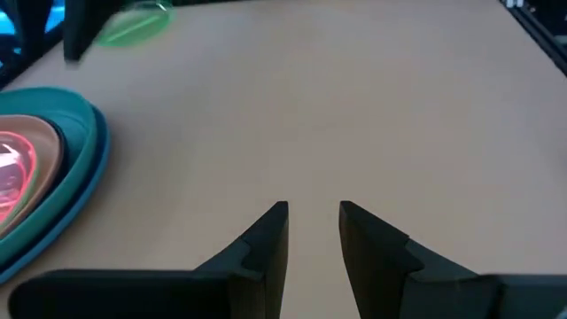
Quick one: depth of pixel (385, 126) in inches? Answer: From where the picture was taken, pixel (385, 126) is about 10.8 in away.
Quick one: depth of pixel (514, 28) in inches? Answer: From where the picture was taken, pixel (514, 28) is about 13.8 in away.
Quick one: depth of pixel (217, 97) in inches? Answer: From where the picture was taken, pixel (217, 97) is about 13.1 in away.
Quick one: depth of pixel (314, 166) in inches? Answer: From where the picture was taken, pixel (314, 166) is about 10.0 in away.
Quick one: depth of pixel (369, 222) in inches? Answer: From where the picture was taken, pixel (369, 222) is about 3.3 in away.
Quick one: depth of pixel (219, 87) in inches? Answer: From where the picture was taken, pixel (219, 87) is about 13.7 in away.
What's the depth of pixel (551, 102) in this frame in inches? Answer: From the viewpoint of this photo, pixel (551, 102) is 10.5 in away.
